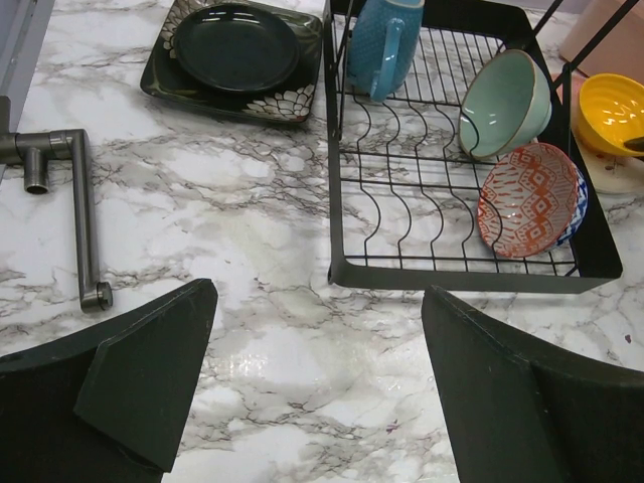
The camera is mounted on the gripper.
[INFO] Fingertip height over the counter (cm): 23
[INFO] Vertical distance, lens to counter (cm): 37
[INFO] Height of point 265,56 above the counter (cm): 2
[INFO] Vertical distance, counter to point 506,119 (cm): 6
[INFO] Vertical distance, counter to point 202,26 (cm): 3
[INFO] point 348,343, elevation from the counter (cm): 0
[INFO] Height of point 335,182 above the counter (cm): 6
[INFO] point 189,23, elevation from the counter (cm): 3
